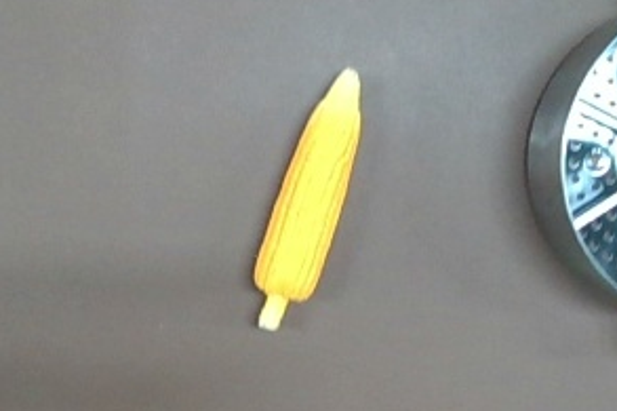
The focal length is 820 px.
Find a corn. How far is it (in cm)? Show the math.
Pixel: (308, 205)
Endpoints: (268, 329), (354, 71)
Apparent span = sqrt((354 - 268)^2 + (329 - 71)^2) = 272 px
Actual span: about 21.0 cm
Depth = focal length * actual span / apparent span = 820 * 21.0 / 272 = 63.3 cm
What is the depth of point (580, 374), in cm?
66.9
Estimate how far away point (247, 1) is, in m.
0.629
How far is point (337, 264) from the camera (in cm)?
66.2
